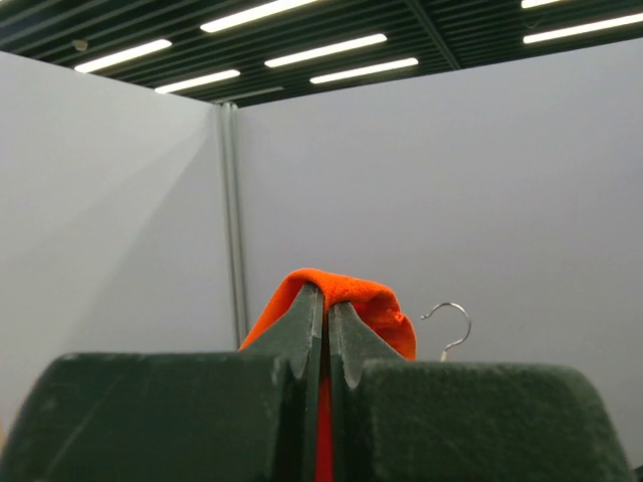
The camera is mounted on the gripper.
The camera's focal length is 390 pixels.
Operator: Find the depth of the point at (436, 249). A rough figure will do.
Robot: The depth is 28 in.
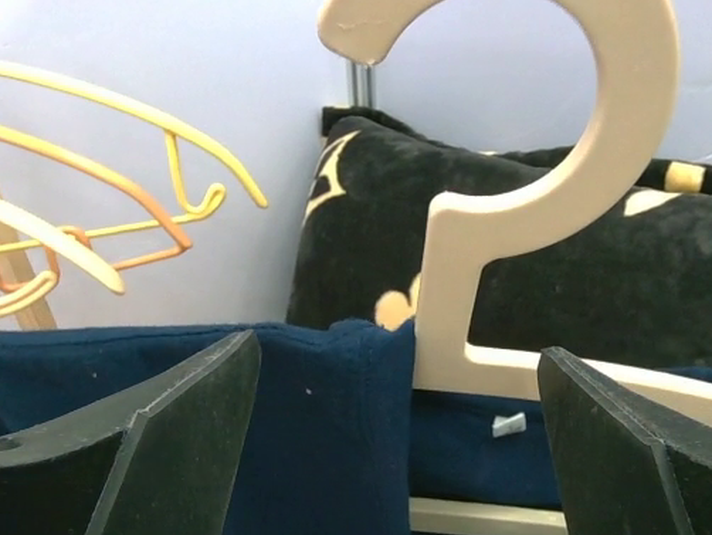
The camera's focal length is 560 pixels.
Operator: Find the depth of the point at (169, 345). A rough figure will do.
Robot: The depth is 7 in.
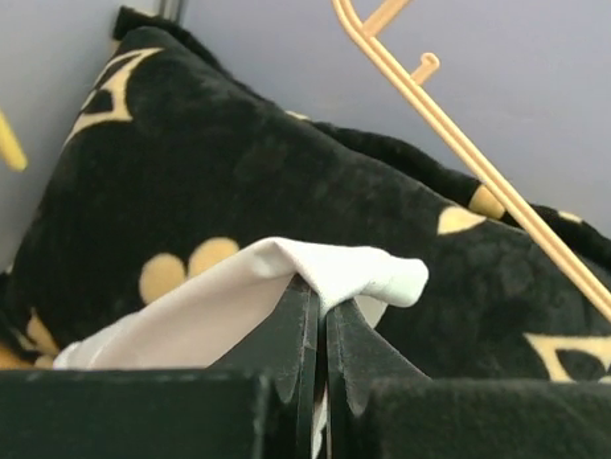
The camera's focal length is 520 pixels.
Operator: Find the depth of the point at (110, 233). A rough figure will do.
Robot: The depth is 18 in.
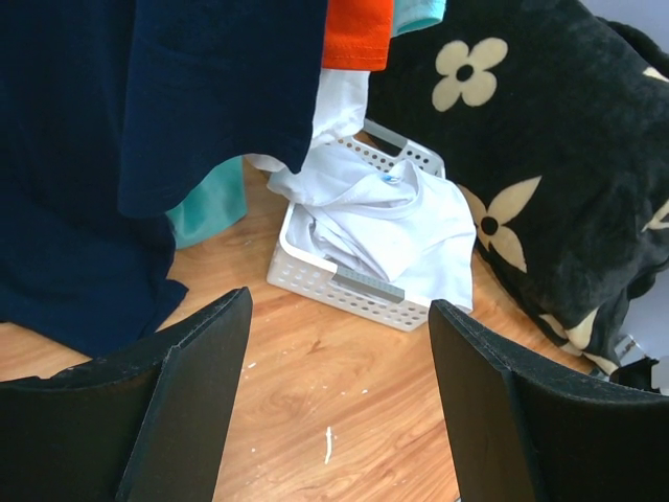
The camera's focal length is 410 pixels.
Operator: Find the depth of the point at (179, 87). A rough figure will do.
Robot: The depth is 8 in.
